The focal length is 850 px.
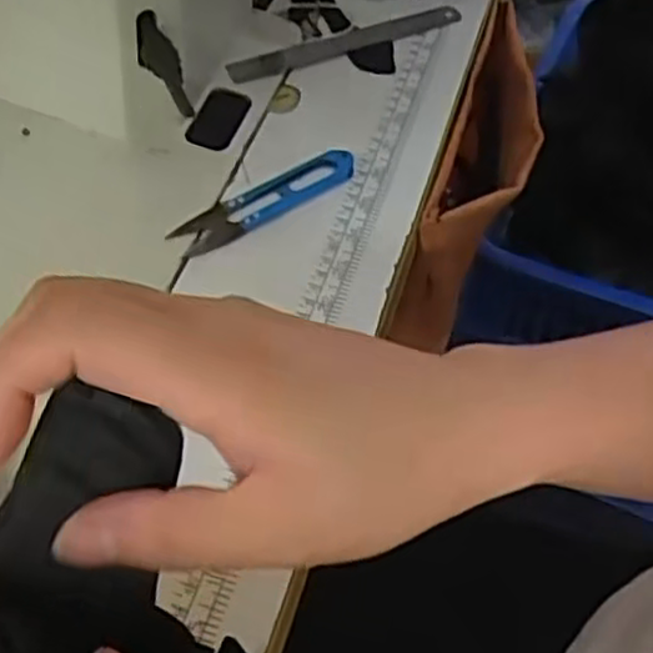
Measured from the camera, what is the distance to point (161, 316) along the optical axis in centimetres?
19.9

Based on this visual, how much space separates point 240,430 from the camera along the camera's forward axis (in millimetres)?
200

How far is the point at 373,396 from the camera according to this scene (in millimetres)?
216

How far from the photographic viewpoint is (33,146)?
1.586ft

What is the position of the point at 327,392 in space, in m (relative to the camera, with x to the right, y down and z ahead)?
(0.000, 0.016, 0.210)

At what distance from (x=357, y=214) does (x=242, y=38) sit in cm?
16.9

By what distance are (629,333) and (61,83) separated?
33.6cm

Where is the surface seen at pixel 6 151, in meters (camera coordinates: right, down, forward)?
(-0.186, -0.101, 0.481)

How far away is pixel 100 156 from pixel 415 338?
0.228m

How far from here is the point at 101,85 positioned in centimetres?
46.7

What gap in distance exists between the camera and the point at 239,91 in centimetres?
53.3

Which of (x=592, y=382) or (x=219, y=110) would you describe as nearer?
(x=592, y=382)

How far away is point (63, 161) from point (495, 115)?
13.35 inches

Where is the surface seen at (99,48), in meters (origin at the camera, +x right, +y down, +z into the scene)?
(-0.122, -0.149, 0.445)

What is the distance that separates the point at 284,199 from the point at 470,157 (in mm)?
269

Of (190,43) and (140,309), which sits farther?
(190,43)

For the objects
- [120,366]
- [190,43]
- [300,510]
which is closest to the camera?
[120,366]

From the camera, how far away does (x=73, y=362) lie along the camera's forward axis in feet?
0.616

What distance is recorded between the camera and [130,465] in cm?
22.1

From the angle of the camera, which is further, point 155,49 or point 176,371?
point 155,49

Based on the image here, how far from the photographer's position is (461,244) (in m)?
0.529

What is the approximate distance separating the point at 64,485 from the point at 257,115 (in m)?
0.356

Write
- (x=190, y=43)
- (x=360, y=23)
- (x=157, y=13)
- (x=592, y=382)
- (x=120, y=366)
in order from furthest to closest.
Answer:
(x=360, y=23) → (x=190, y=43) → (x=157, y=13) → (x=592, y=382) → (x=120, y=366)
